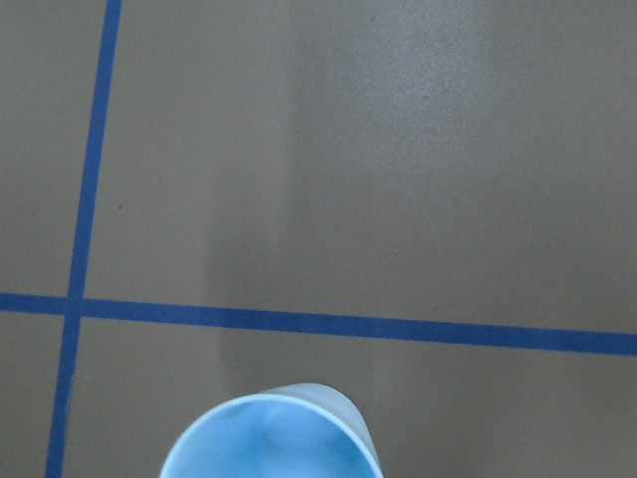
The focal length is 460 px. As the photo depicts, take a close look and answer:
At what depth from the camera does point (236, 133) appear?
251mm

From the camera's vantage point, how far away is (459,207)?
0.754ft

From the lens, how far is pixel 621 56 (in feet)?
0.745

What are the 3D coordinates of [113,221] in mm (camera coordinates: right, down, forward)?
(-114, -9, 256)

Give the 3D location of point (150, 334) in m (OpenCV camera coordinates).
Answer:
(-0.090, 0.052, 0.245)

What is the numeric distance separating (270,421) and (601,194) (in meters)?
0.196

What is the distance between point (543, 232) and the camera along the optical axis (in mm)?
223

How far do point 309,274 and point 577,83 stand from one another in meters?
0.165

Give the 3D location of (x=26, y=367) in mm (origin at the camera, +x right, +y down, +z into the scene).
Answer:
(-162, 72, 253)

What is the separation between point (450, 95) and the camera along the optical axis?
237 mm

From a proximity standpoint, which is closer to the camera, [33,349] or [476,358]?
[476,358]

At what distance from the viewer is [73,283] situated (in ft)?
0.837

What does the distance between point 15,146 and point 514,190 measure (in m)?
0.281

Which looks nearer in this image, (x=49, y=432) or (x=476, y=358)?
(x=476, y=358)

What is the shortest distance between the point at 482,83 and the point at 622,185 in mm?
84

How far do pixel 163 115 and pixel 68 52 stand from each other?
76mm

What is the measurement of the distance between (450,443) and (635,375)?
9.0 centimetres

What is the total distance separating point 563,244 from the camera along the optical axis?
0.724 ft

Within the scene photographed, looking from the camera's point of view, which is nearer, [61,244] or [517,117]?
[517,117]

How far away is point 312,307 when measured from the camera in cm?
23.5

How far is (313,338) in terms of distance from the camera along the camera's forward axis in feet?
0.764
